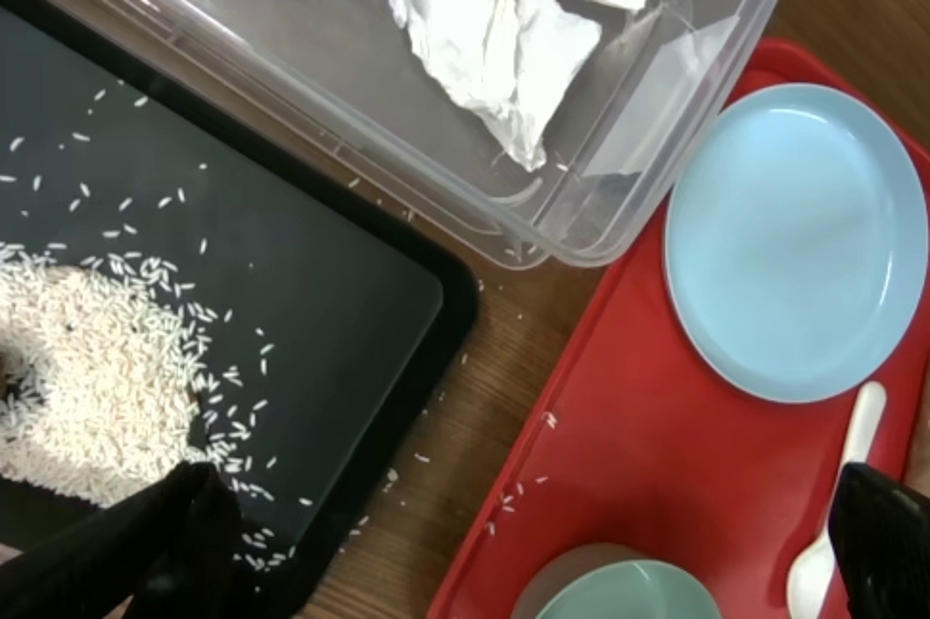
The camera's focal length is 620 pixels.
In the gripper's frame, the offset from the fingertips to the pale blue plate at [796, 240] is 6.2 inches right, 2.9 inches down and 10.9 inches forward.
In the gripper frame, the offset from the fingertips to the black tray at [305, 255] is 4.3 inches left, 2.0 inches down and 7.9 inches forward.
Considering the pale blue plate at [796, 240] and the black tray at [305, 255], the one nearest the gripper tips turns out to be the black tray.
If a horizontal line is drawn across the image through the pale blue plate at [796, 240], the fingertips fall below it.
